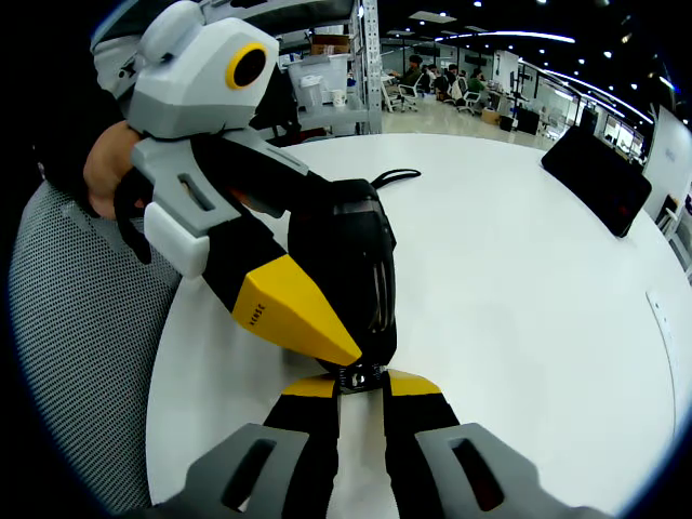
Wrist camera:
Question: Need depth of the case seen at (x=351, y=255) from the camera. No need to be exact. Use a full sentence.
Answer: From the lens, the case seen at (x=351, y=255) is about 8 centimetres away.

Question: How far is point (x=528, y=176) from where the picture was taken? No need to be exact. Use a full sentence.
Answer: Point (x=528, y=176) lies at roughly 28 centimetres from the camera.

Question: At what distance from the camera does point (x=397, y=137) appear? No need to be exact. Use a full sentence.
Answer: The camera is separated from point (x=397, y=137) by 38 centimetres.

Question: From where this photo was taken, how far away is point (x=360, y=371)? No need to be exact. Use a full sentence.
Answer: Point (x=360, y=371) sits 11 centimetres from the camera.

